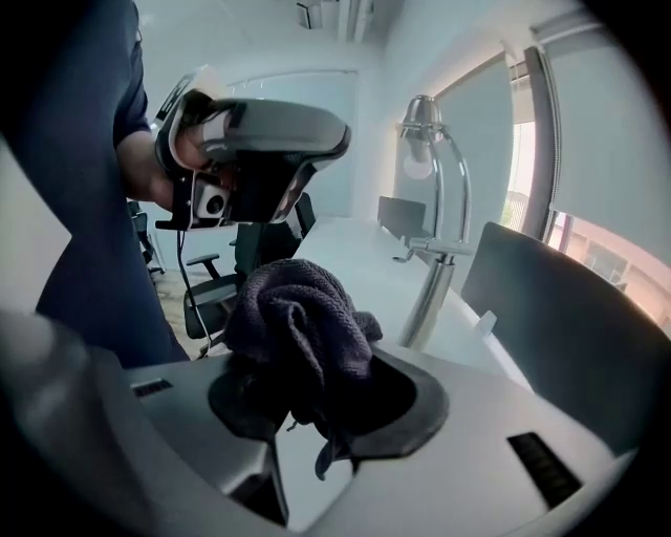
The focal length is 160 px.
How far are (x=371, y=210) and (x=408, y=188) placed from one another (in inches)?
20.40

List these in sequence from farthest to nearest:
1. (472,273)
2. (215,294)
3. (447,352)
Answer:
(215,294) → (472,273) → (447,352)

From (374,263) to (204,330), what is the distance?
86.9cm

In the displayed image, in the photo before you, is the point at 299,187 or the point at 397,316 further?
the point at 397,316

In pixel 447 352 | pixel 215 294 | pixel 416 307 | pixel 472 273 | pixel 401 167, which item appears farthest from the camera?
pixel 401 167

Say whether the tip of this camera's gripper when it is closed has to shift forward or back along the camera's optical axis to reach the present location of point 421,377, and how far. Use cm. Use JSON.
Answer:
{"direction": "back", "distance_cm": 4.9}

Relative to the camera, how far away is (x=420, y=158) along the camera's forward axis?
0.646ft

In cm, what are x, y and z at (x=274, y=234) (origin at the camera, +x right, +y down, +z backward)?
(-54.1, -28.6, -134.0)

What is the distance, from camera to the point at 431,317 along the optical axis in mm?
148

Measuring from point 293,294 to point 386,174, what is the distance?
5.679ft

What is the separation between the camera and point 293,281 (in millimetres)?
87

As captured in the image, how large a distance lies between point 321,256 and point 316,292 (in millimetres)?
635

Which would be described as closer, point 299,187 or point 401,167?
point 299,187

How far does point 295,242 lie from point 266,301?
50.70 inches

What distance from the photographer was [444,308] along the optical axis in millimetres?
403

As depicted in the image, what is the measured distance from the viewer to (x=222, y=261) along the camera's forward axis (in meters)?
1.872

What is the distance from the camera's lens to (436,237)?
11.9 centimetres

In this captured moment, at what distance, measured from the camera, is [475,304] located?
34.5 centimetres

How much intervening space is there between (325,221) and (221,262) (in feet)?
5.130

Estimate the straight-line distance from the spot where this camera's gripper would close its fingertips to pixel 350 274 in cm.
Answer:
47.4

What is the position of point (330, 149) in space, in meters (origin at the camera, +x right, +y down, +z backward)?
(-0.003, -0.076, -0.089)

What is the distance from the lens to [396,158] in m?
1.313

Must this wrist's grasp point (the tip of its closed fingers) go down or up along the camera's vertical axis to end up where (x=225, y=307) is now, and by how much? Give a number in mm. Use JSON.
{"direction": "down", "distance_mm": 146}

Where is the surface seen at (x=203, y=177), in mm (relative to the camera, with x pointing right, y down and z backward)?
(-112, -76, -101)

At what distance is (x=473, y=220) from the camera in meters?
0.515

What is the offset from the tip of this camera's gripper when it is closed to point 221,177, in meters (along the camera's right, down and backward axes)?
(-0.096, -0.134, -0.008)

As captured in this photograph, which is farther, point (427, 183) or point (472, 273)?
point (427, 183)
